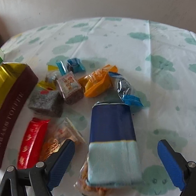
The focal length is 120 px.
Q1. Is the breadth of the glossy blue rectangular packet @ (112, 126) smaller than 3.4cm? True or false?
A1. False.

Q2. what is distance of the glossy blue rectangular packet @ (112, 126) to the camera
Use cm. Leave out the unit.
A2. 13.8

